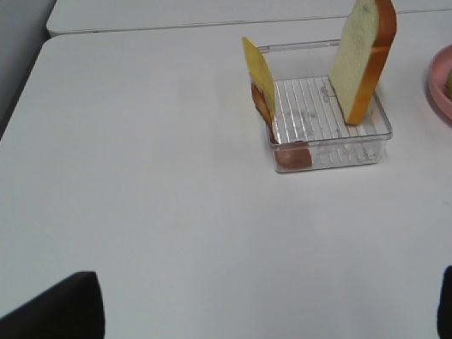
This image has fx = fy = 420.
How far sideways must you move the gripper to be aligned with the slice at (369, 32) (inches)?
About 4.4 in right, I think.
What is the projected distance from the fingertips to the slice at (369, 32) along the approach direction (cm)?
About 39.2 cm, forward only.
